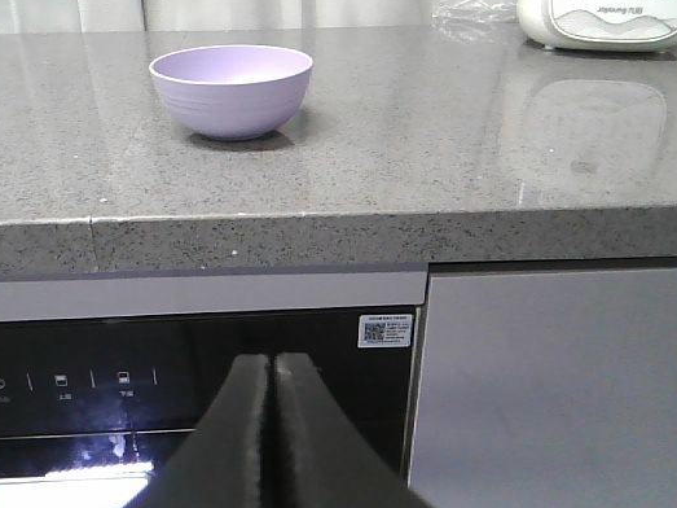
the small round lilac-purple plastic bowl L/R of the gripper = Left.
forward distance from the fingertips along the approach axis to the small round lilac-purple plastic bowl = 15 inches.
